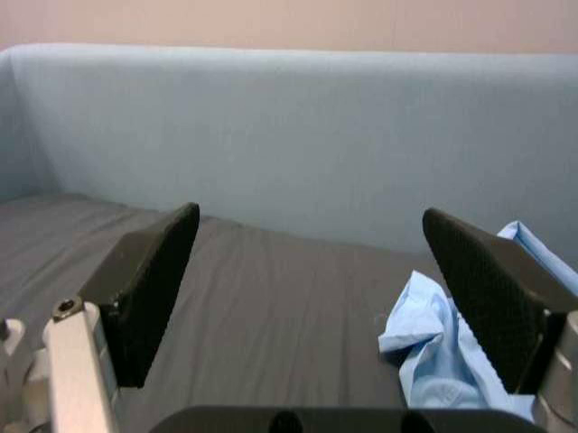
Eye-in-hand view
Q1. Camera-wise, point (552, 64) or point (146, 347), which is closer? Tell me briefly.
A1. Point (146, 347), it seems.

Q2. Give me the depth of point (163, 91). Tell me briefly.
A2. It's 86.5 cm away.

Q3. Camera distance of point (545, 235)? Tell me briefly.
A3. Somewhere near 71.1 cm.

